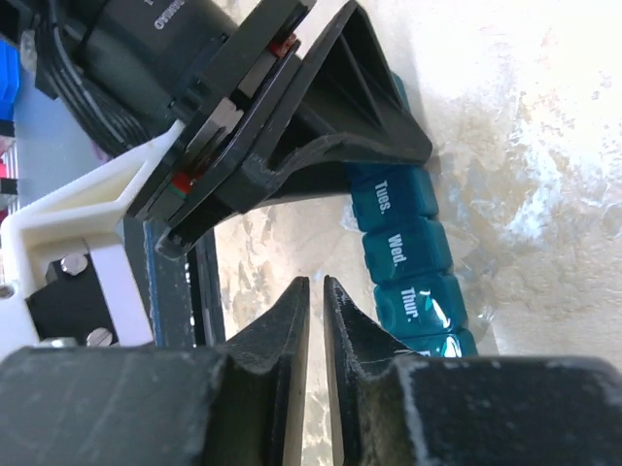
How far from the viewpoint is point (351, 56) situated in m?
0.145

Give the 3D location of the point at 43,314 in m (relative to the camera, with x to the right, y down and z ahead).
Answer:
(-0.065, 0.018, 0.089)

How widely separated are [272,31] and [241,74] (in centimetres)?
2.6

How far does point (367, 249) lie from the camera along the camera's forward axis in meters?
0.206

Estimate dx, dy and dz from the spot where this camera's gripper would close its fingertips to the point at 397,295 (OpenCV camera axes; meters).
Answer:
(0.041, 0.011, 0.045)

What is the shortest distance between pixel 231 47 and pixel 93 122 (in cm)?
5.7

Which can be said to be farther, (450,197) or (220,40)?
(450,197)

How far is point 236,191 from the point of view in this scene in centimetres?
10.8

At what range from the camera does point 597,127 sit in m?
0.160

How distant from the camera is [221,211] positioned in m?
0.163

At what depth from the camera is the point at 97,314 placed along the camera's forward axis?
0.096m

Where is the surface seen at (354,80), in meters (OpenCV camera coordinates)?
(0.014, -0.063, 0.152)

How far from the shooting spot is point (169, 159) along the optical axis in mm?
109

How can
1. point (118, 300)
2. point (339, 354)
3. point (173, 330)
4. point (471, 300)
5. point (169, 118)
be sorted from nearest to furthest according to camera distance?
point (339, 354), point (118, 300), point (169, 118), point (471, 300), point (173, 330)

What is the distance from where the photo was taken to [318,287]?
25.7cm

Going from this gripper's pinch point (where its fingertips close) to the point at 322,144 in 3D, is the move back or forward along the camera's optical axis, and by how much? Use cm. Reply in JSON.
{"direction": "back", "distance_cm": 2.8}

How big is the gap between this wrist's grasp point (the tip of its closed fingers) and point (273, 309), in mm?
44

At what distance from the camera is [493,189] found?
0.611 ft

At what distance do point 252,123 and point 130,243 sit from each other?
0.359 metres

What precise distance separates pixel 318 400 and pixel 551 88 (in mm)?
224

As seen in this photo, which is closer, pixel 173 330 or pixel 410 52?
pixel 410 52

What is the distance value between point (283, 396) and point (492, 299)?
154 mm

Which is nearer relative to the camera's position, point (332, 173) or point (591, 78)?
point (591, 78)

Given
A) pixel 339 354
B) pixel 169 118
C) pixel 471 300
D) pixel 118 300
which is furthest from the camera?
pixel 471 300

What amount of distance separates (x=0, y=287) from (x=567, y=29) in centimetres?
22.5

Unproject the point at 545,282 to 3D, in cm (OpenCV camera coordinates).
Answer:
(10.3, 2.0, 17.2)

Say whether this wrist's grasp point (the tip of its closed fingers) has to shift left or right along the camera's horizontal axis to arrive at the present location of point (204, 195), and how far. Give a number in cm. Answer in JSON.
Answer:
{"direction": "left", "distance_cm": 3.3}
